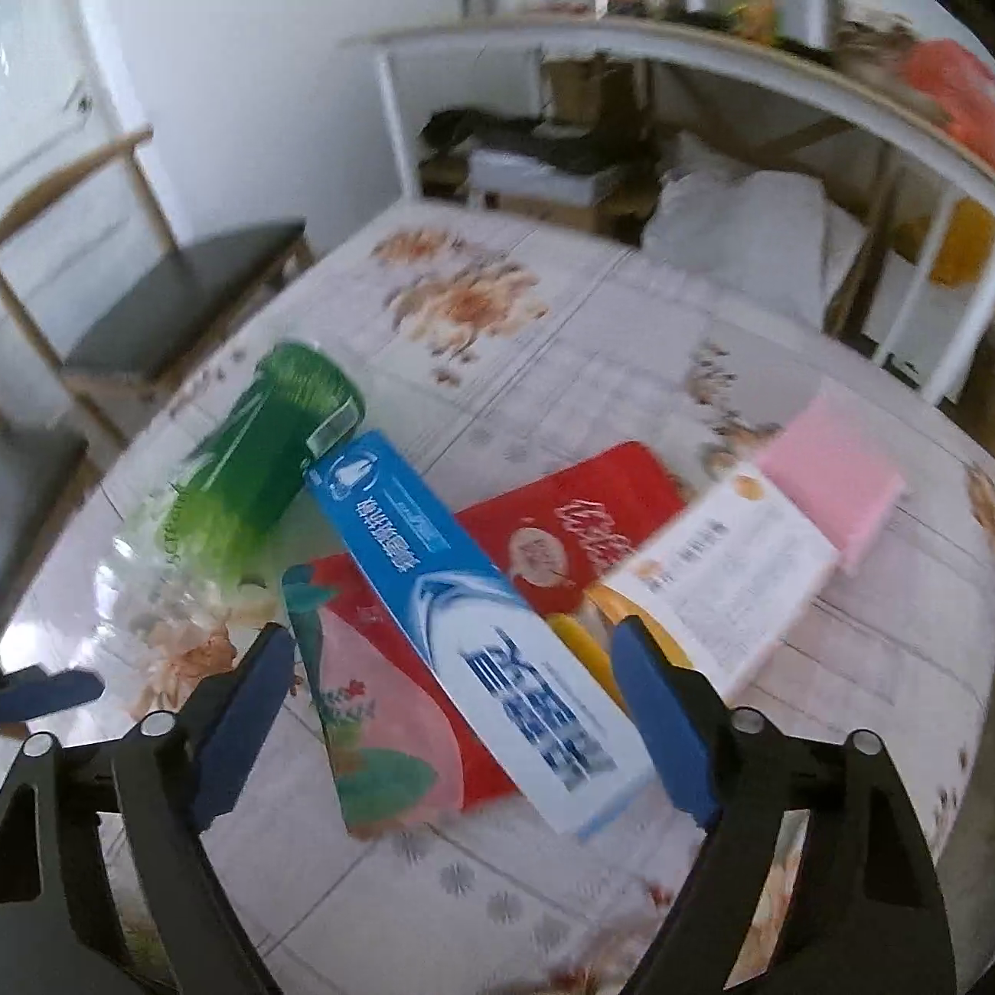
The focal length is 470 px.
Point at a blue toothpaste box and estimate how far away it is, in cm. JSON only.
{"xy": [566, 744], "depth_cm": 14.5}
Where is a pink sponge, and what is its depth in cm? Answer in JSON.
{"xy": [821, 461], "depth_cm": 20.5}
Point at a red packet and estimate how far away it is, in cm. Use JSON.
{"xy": [409, 761], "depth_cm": 17.7}
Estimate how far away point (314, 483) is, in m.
0.22
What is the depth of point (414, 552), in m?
0.20
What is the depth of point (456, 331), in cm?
33.5
